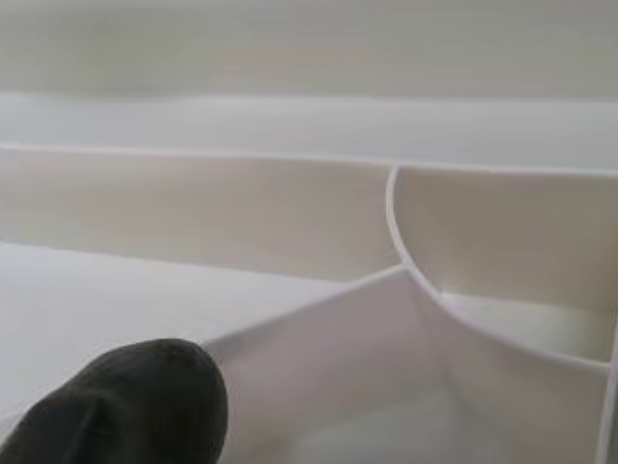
Operator: Please tell me the depth of point column 168, row 358 as seen from the camera.
Robot: 94 mm
Operator: Q: distance between point column 13, row 185 and point column 168, row 358?
Robot: 109 mm
Operator: How far are point column 615, row 172 and point column 455, row 196 from each other?
Robot: 25 mm
Operator: Is point column 455, row 196 further away from the camera than point column 179, row 253?
Robot: no
Operator: Compute the norm of the vector from point column 359, row 172 to point column 512, row 256.
Robot: 30 mm
Operator: Quick one: point column 615, row 172 nearer the lens than point column 359, row 172?
Robot: yes
Operator: Let me know the depth of point column 13, row 185.
Robot: 185 mm
Operator: What distance separates point column 512, row 256 from the camera?
Robot: 118 mm
